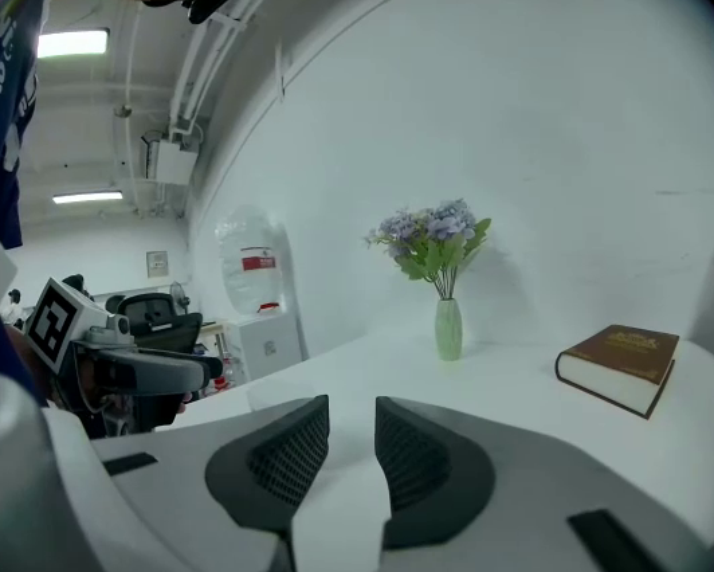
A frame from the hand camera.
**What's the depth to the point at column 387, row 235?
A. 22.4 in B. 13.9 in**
B

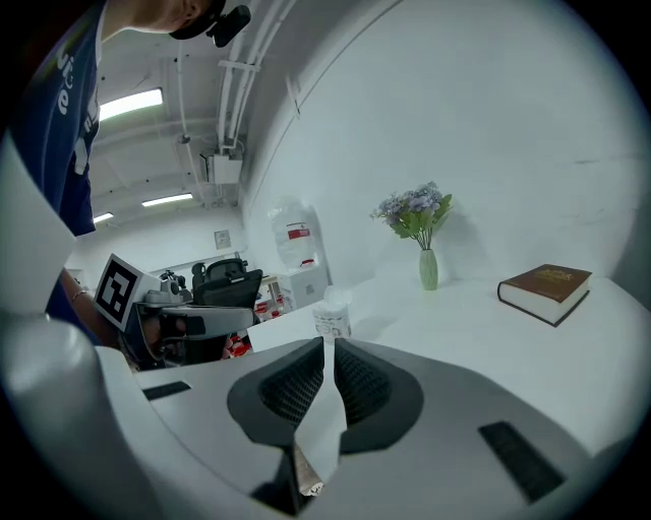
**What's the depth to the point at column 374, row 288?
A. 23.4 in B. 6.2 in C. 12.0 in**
A

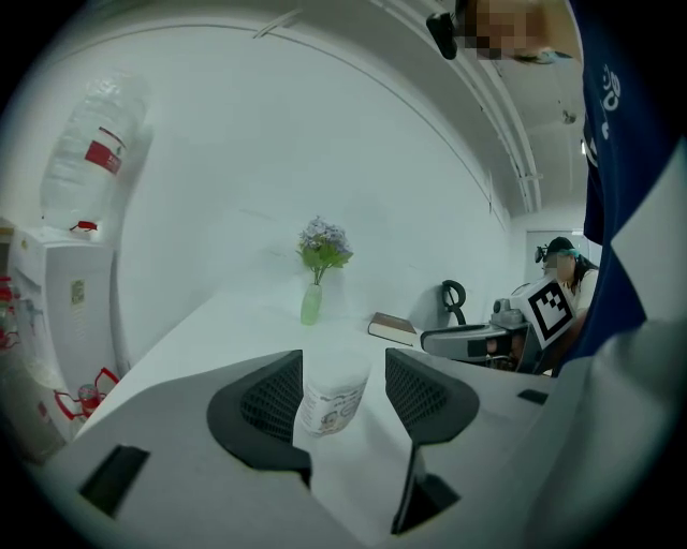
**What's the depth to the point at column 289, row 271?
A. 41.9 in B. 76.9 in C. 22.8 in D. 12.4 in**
C

